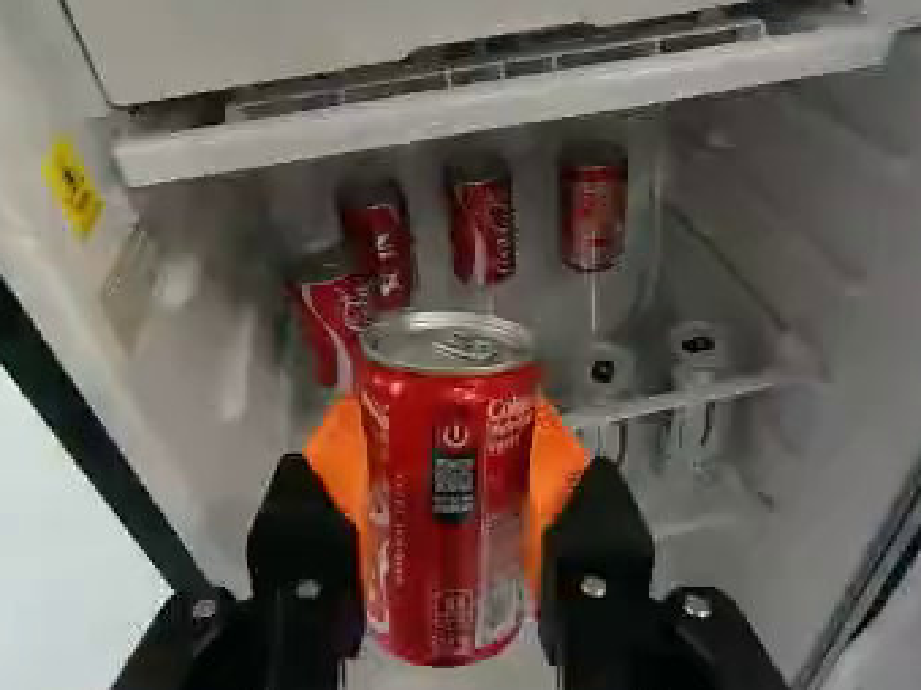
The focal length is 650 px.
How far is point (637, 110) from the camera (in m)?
0.598
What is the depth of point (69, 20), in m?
0.246
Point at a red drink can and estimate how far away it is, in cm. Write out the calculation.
Position in the image: (476, 180)
Edges: (476, 153), (487, 283)
Span in pixels = sqrt((487 - 476)^2 + (283 - 153)^2) = 130 px
Actual span: about 11.0 cm
Distance from the camera = focal length * actual span / span in pixels = 650 * 11.0 / 130 = 55.0 cm
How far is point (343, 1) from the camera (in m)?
0.257
